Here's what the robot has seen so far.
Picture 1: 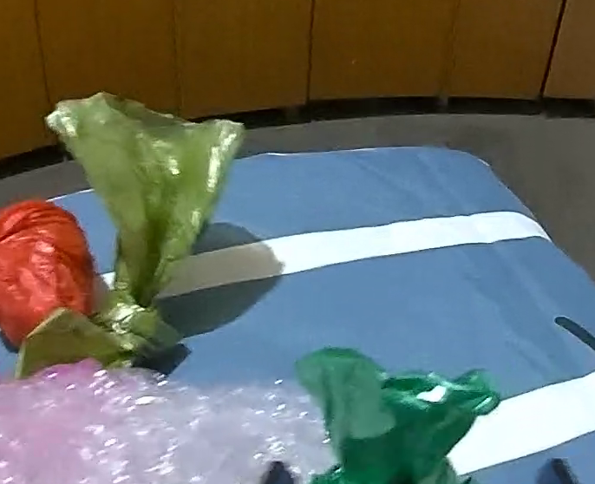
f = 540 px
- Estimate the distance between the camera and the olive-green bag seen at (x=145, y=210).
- 23.6 cm
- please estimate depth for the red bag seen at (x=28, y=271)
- 21.9 cm
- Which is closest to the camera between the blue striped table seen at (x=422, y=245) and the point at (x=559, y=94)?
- the blue striped table seen at (x=422, y=245)
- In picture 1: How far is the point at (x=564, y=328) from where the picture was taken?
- 23.9 cm
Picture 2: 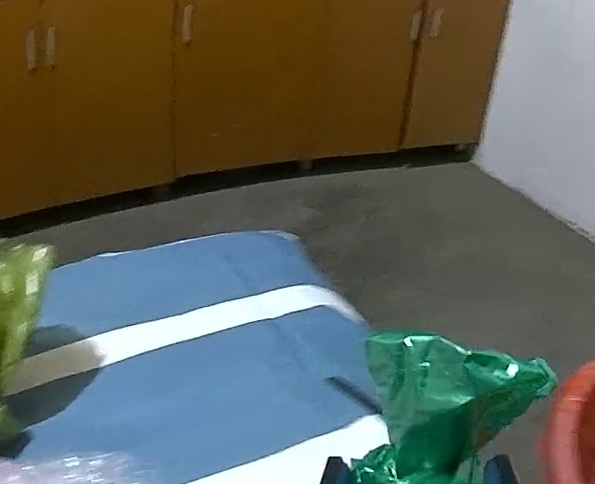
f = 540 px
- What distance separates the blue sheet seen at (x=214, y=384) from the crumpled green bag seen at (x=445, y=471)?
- 21.8 cm
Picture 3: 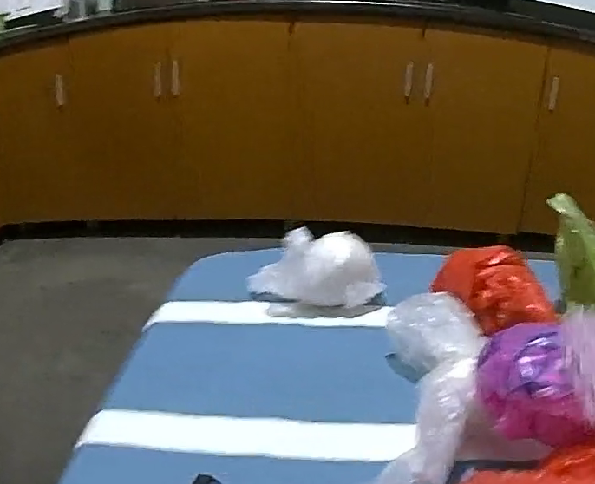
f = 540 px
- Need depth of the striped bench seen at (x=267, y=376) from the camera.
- 33.4 cm
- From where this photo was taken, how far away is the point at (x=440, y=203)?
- 165.6 cm
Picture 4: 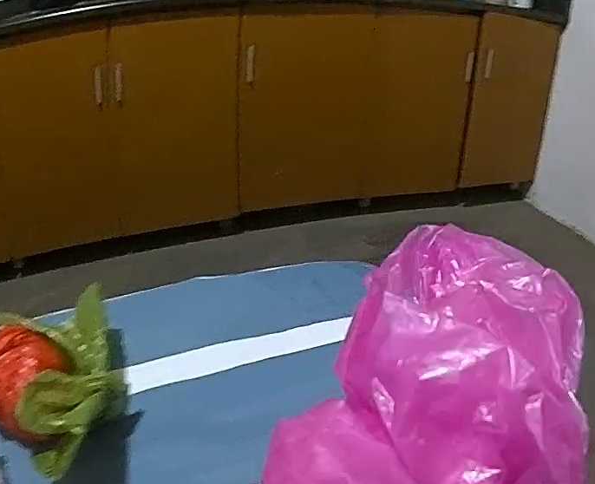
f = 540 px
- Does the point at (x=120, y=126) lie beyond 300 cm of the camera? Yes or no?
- no
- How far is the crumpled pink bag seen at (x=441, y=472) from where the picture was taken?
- 8.7 cm
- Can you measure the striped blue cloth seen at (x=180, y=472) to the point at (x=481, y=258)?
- 23.5 cm
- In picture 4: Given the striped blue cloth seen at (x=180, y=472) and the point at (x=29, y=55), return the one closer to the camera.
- the striped blue cloth seen at (x=180, y=472)
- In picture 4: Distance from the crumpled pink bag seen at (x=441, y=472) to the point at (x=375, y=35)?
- 166.7 cm
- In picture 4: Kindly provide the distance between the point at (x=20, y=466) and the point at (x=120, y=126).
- 133.2 cm
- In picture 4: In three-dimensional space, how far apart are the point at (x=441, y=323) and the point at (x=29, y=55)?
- 155.3 cm
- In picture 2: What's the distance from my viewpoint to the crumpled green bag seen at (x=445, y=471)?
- 10.5 cm
